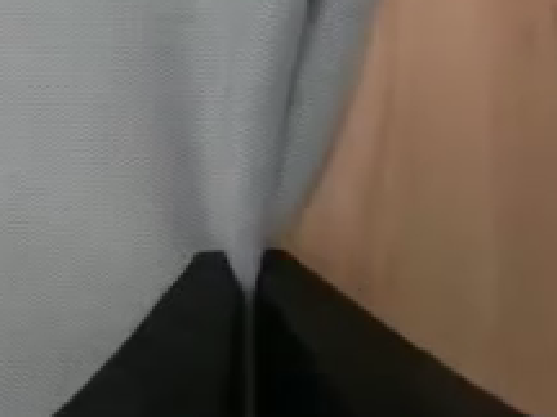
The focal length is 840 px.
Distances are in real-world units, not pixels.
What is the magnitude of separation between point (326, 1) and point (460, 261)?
1.27 inches

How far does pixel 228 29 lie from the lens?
0.098 m

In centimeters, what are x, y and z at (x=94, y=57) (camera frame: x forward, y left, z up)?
(9.9, 2.3, 1.8)

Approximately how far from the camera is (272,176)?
9.9cm

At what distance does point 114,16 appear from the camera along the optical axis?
99mm

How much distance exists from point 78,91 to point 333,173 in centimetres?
3.2

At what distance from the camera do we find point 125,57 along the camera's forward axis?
99 mm

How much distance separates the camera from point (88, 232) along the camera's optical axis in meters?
0.100

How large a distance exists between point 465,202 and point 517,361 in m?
0.018

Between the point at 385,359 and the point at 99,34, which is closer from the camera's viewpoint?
the point at 385,359

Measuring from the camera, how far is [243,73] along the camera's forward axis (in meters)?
0.098

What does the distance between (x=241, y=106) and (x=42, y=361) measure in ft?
0.131

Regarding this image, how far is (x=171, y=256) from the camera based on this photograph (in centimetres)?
10.1

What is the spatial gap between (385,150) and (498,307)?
0.021 m

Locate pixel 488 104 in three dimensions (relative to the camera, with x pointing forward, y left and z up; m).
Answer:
(0.092, -0.022, 0.011)

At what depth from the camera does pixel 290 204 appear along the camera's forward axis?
97 mm

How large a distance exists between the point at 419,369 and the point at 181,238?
36mm

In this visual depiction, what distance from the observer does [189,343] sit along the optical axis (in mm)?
78

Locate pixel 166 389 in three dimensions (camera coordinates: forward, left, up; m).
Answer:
(0.069, 0.009, -0.015)
